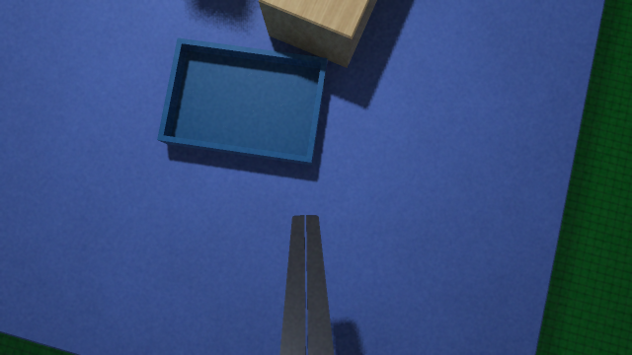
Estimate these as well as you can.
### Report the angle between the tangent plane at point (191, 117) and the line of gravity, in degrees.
90

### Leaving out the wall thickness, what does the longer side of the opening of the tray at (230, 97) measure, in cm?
8.6

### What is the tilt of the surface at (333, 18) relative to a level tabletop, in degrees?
0

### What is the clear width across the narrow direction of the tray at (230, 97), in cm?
5.7

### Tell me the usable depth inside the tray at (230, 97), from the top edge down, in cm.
1.0

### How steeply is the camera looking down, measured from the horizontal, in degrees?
84

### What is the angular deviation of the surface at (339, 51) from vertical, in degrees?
0

